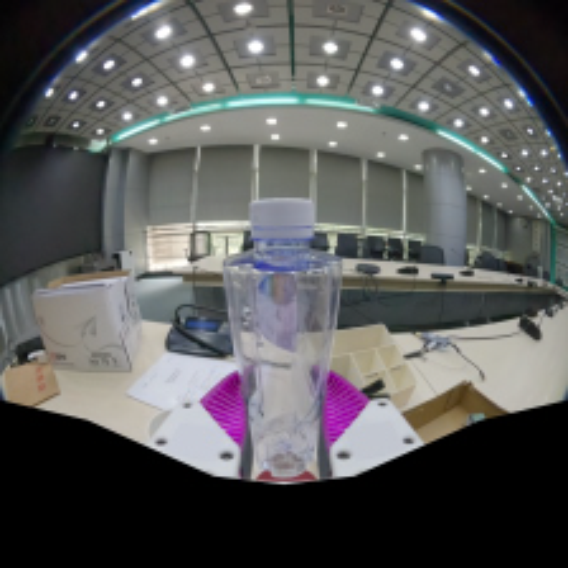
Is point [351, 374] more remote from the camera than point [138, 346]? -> no
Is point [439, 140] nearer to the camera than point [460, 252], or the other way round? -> point [439, 140]
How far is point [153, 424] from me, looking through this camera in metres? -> 0.20 m
